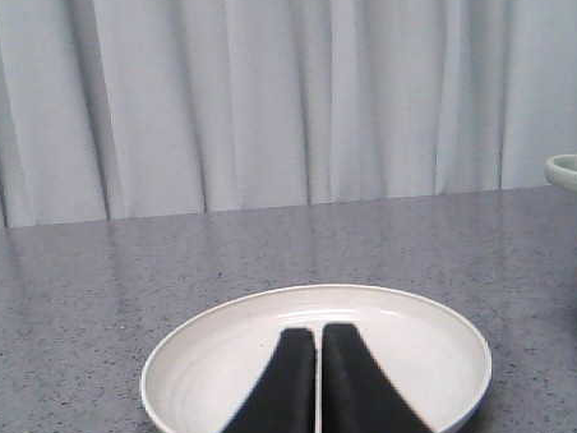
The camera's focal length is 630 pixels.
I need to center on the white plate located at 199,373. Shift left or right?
Left.

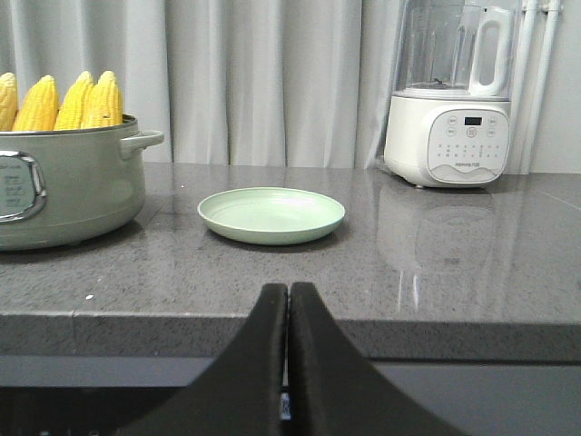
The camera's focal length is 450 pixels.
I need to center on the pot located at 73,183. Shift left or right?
Left.

